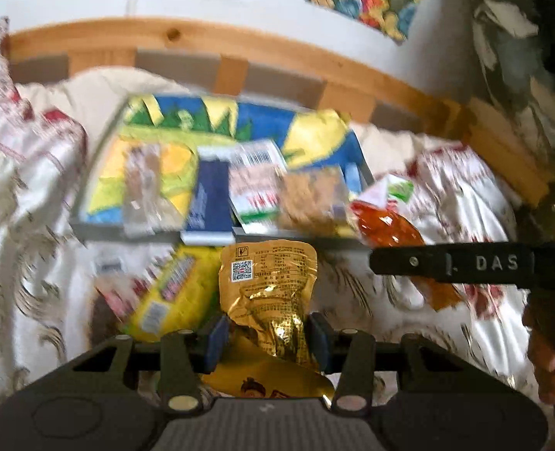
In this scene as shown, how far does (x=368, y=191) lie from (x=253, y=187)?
167 millimetres

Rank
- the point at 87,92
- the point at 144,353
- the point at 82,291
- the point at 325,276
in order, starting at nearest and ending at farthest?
the point at 144,353, the point at 82,291, the point at 325,276, the point at 87,92

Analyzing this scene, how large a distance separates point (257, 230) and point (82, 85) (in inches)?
13.90

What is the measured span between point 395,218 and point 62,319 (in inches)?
10.98

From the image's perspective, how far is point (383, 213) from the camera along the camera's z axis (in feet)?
0.662

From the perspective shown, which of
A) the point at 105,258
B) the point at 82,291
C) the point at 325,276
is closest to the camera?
the point at 82,291

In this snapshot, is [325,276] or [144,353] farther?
[325,276]

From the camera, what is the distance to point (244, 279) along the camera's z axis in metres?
0.161

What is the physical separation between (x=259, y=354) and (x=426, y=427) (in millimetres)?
98

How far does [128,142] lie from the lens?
13.82 inches

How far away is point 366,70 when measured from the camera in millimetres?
464

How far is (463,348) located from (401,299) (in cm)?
10.1

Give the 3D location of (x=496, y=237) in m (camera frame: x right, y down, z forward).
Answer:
(0.332, 0.010, 0.342)

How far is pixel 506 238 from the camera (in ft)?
1.084

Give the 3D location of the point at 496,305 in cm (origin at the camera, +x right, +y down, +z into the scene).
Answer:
(31.4, 10.4, 30.8)

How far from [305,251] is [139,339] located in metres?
0.139

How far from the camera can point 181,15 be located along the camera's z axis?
1.268 feet

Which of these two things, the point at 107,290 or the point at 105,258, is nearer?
the point at 107,290

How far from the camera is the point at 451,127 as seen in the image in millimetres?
559

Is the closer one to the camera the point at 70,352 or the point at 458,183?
the point at 70,352

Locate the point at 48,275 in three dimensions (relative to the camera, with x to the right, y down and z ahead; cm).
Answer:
(-21.3, 4.1, 20.2)

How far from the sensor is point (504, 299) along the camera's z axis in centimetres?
30.8

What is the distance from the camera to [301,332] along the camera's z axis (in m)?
0.138
